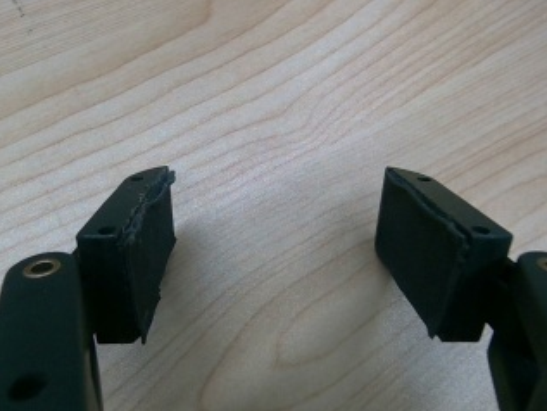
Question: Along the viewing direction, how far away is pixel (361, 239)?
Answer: 10.8 cm or so.

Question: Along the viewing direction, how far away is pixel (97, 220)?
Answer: 6.8 cm or so.

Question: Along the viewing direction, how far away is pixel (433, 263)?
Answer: 7.8 cm or so.

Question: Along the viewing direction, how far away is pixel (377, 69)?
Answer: 13.9 cm or so.

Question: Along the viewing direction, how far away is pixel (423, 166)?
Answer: 12.1 cm or so.

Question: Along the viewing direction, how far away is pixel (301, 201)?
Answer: 11.2 cm or so.

